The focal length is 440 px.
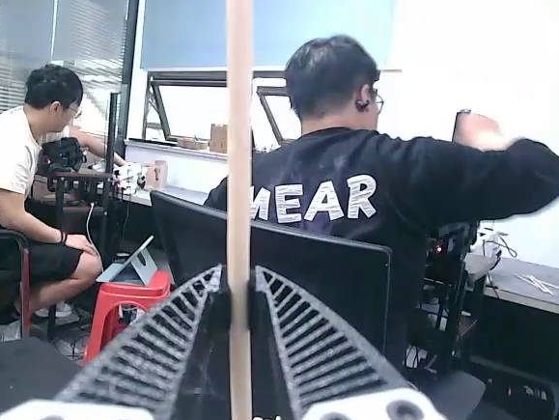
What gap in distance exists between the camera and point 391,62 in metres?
1.735

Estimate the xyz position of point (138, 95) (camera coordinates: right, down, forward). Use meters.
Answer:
(-0.797, -0.650, 2.449)

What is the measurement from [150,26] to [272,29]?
2.753ft

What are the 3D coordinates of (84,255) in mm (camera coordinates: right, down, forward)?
(-622, 145, 1387)

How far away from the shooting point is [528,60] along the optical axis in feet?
4.934

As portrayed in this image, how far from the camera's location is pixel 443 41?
1.637 metres

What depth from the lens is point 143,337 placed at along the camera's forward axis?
0.317ft

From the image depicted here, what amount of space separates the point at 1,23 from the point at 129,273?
5.497 ft

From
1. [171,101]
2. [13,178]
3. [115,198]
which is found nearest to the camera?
[13,178]

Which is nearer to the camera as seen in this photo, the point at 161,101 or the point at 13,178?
the point at 13,178

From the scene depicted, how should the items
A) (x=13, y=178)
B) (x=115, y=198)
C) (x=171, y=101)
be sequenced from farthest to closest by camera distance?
1. (x=171, y=101)
2. (x=115, y=198)
3. (x=13, y=178)

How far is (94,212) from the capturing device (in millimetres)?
1503

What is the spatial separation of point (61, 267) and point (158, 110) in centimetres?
118.5

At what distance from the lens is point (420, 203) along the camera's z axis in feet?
2.029

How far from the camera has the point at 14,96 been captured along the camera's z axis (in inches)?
88.62

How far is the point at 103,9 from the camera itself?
248.4 cm

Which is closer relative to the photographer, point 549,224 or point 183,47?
point 549,224

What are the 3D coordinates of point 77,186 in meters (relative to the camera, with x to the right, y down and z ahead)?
(-0.690, -0.079, 1.483)

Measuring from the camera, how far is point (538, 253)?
1463 millimetres

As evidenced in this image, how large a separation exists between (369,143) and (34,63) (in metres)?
2.281

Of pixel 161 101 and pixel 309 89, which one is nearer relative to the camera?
pixel 309 89

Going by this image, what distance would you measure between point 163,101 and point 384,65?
1145 mm

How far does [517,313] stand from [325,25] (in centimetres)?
134.1
